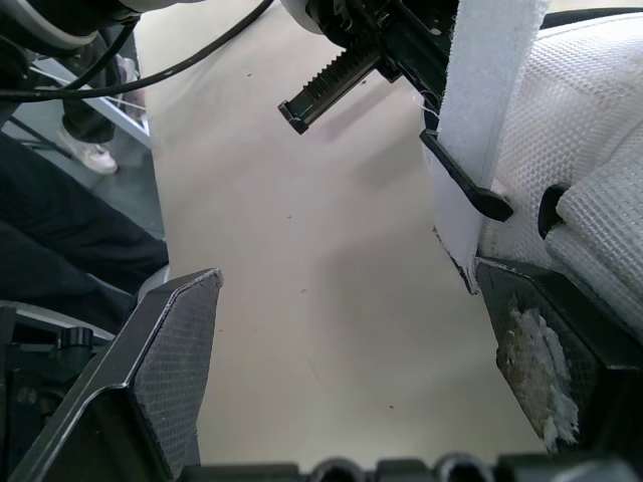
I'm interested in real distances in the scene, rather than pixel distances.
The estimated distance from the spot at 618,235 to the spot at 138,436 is 8 cm.
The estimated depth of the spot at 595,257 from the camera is 7 cm.
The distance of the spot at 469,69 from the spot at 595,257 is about 4 cm.
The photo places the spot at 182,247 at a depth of 20 cm.
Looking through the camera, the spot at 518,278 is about 8 cm away.
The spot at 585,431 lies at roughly 6 cm from the camera.
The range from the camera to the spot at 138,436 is 6 cm.
